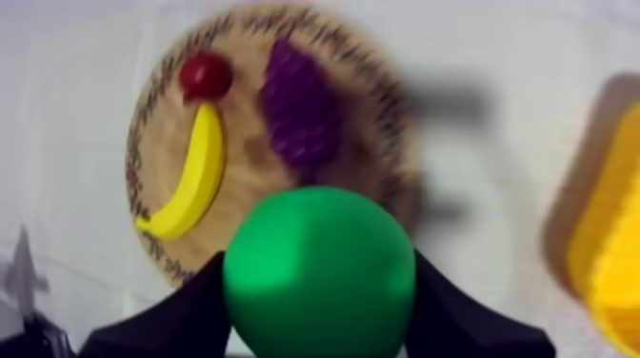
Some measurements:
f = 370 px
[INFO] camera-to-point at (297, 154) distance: 0.280 m
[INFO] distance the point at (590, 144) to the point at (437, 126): 0.147 m
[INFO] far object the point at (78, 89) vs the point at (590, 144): the point at (78, 89)
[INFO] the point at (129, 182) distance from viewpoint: 0.367 m
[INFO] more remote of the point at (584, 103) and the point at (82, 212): the point at (82, 212)
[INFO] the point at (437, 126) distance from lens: 0.301 m
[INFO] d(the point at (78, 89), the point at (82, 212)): 0.162 m
